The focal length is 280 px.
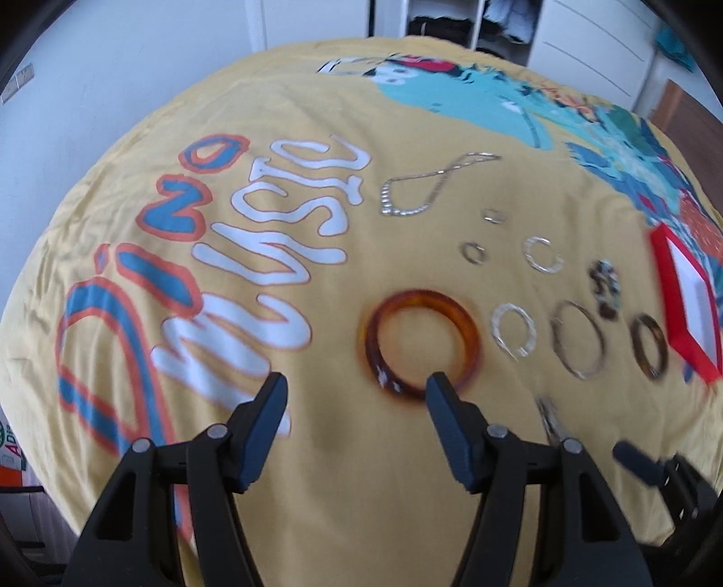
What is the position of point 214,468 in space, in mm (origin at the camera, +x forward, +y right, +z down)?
(57, -38, 43)

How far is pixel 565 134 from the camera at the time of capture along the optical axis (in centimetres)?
35.6

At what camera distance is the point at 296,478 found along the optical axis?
128 mm

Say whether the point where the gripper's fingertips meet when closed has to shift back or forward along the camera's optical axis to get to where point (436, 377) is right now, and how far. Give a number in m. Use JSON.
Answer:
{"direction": "back", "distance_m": 0.024}

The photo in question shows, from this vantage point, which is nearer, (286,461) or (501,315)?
(286,461)

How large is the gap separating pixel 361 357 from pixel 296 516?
0.104 meters

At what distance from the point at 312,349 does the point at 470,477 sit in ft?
0.391

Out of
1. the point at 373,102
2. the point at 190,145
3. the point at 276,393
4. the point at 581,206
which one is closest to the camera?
the point at 276,393

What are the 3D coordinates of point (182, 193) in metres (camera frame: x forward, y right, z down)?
(0.231, -0.184, -0.117)

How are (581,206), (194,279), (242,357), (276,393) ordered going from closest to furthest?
(276,393), (242,357), (194,279), (581,206)

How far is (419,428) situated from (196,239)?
0.216m

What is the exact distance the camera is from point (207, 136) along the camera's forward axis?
0.290m

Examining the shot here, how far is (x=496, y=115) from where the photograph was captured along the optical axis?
346mm

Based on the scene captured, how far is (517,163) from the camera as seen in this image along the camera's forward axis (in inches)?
10.84

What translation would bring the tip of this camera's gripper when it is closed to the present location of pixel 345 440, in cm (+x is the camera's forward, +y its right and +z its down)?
(1.0, -0.6, 4.1)

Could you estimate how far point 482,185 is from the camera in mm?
251

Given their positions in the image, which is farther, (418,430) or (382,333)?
(382,333)

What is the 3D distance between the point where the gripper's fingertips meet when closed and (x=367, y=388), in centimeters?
2.9

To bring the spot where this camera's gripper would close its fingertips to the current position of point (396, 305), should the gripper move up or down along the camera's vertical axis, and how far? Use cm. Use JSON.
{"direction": "up", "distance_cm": 3.4}

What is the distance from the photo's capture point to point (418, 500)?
0.409 feet

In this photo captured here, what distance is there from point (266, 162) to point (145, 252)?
0.149 meters

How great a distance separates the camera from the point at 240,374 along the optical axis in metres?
0.151

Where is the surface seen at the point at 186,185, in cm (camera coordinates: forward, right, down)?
(23.8, -18.5, -12.8)

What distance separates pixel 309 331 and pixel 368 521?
0.120 metres

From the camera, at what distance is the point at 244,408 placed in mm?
86

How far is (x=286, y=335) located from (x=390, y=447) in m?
0.091

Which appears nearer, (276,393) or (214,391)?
(276,393)
